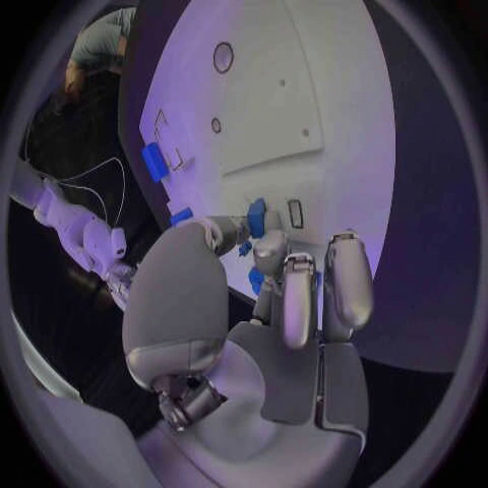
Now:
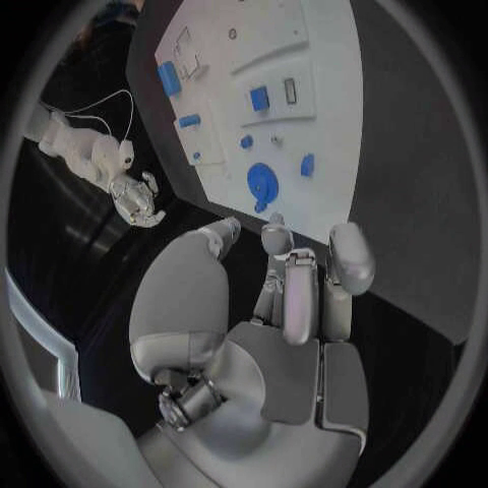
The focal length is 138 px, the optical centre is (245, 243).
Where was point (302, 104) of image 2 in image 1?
[309, 230]
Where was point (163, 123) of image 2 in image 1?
[158, 203]
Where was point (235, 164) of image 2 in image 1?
[235, 260]
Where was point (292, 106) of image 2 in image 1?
[297, 230]
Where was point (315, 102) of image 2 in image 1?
[326, 225]
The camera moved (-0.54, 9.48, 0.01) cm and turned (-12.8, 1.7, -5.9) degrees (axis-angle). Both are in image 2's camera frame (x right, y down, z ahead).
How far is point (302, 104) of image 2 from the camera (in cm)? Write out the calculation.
Match in image 1: (309, 230)
Lens distortion: too large to triangulate
Depth ≈ 11.7 cm
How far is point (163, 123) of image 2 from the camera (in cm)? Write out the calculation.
Match in image 1: (158, 203)
Lens distortion: too large to triangulate
Depth ≈ 33.3 cm
